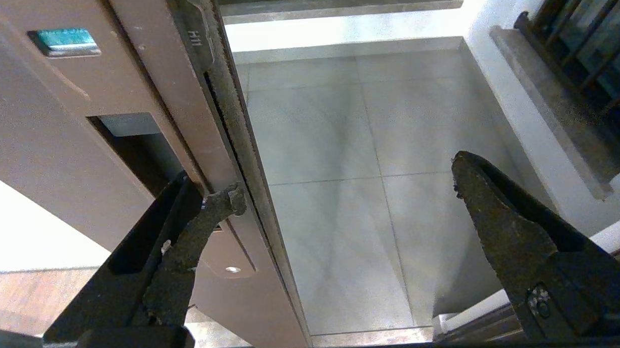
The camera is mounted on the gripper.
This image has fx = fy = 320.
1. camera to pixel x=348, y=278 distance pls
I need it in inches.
44.9 in
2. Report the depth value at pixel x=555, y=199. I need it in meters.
1.131 m
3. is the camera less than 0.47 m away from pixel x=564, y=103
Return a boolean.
false
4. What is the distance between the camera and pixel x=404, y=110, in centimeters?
143.8 cm
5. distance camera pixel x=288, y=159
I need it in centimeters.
136.1 cm
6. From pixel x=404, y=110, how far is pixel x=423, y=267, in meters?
0.683 m
